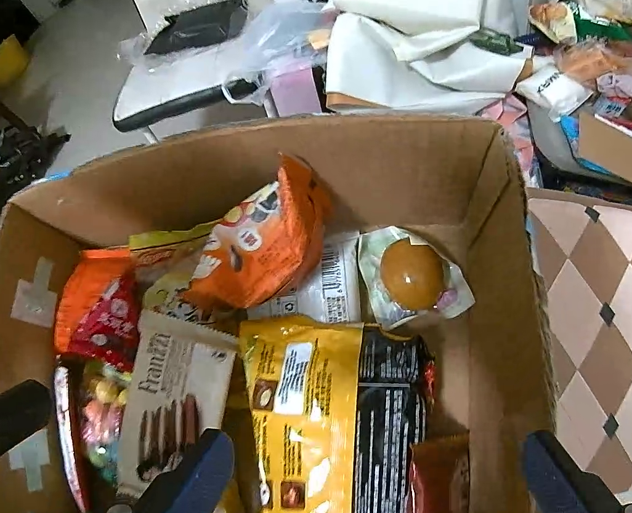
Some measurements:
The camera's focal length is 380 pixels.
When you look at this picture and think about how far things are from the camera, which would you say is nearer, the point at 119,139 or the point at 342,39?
Of the point at 119,139 and the point at 342,39, the camera is closer to the point at 342,39.
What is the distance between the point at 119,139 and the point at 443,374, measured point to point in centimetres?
The 3D distance between the point at 119,139 and the point at 443,374 comes to 159.0 centimeters.
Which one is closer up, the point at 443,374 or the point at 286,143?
In this photo, of the point at 443,374 and the point at 286,143, the one closer to the camera is the point at 286,143.
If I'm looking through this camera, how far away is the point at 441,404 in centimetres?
The camera is separated from the point at 441,404 by 20.7 centimeters.
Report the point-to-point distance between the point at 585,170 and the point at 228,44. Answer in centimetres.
The straight-line distance between the point at 585,170 and the point at 228,44 is 82.0 centimeters.
